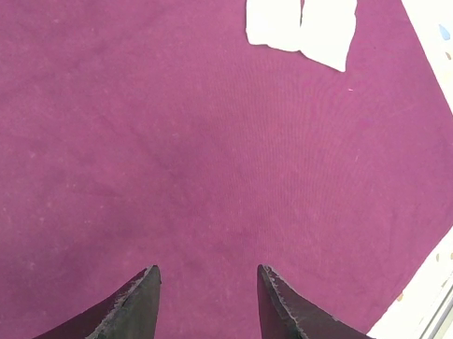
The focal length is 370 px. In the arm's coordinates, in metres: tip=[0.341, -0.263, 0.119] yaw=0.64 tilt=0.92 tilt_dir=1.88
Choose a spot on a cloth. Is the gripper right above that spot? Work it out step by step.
Cloth: at (114, 134)
Going straight down, the gripper lands at: (153, 247)
Error right in the image ≈ -0.026 m
Error up in the image ≈ 0.073 m
Image right, in the arm's axes = (cos(yaw), sin(yaw)) = (cos(0.64), sin(0.64)) = (0.802, 0.597)
Image up, in the arm's axes = (-sin(yaw), cos(yaw)) = (-0.597, 0.802)
Move = error right * image right + error up * image up = -0.026 * (0.802, 0.597) + 0.073 * (-0.597, 0.802) = (-0.064, 0.043) m
New position = tip + move = (0.341, -0.263) + (-0.064, 0.043) = (0.277, -0.220) m
Length of the move = sqrt((-0.064)^2 + 0.043^2) = 0.077 m
Lined up (within 0.02 m)? 0.077 >= 0.02, so no
